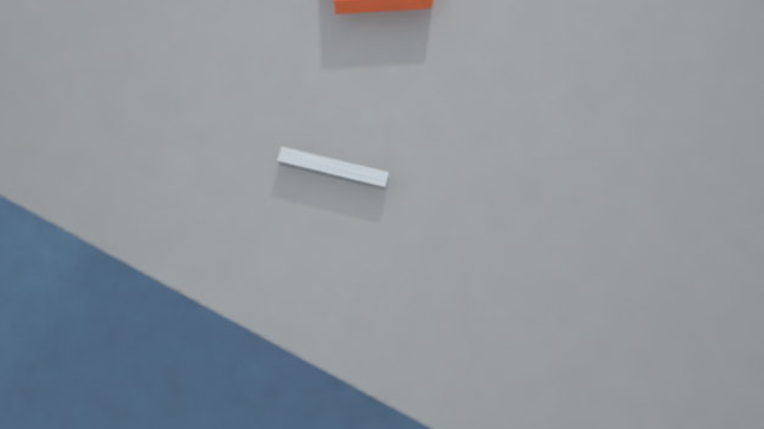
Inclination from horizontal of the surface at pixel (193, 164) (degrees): 0
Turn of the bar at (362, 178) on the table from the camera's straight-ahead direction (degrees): 76
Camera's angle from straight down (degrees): 12
